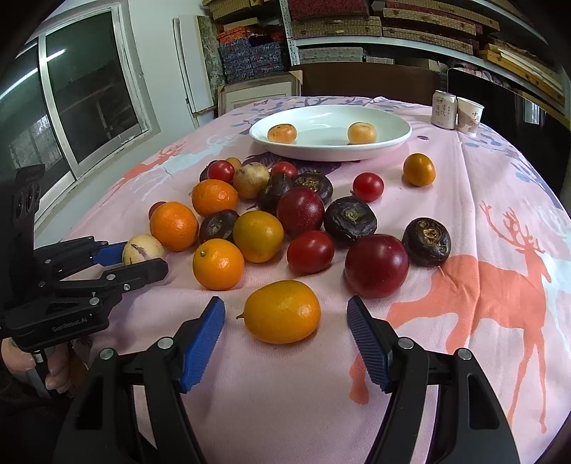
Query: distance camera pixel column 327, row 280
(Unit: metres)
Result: 0.142 metres
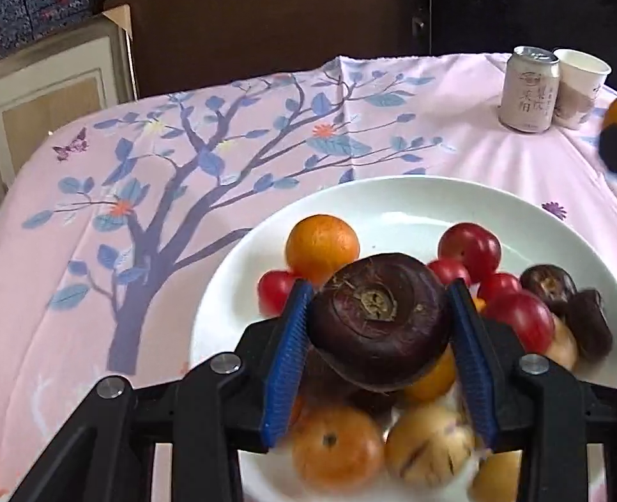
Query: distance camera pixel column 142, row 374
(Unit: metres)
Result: 0.233 metres
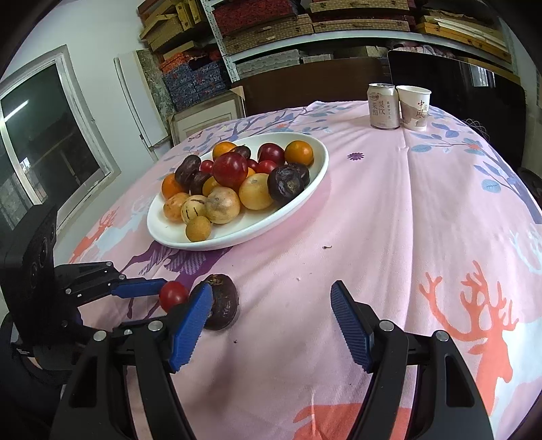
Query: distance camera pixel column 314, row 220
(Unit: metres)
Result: 0.206 metres
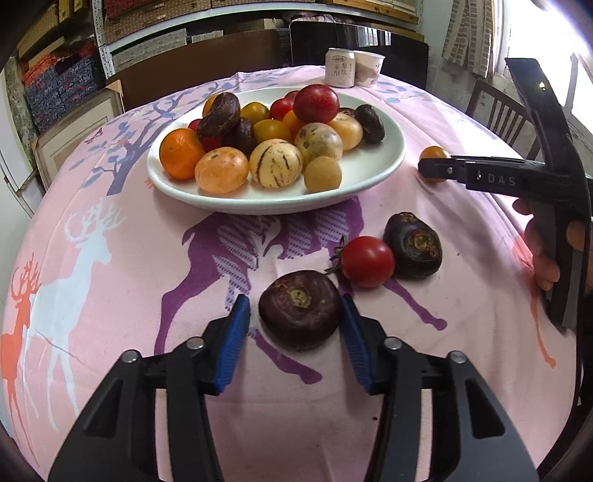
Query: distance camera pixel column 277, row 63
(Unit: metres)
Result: 0.896 metres
